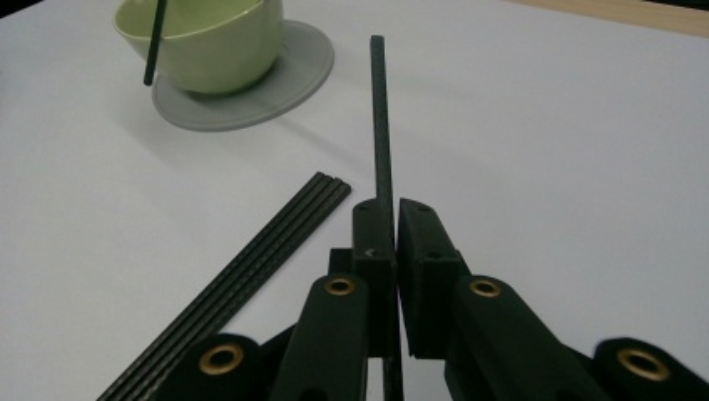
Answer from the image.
* **the spot at pixel 405,117 depth estimate:** 10.2in
* **the spot at pixel 320,167 distance from the spot at pixel 402,129:** 2.5in
* **sensor-to-spot at pixel 480,152 distance:** 9.1in
* **the spot at pixel 102,139 distance from lens:** 11.3in
* **estimated depth of the spot at pixel 402,129:** 10.0in
* **the spot at pixel 320,167 depth from viewpoint:** 9.5in
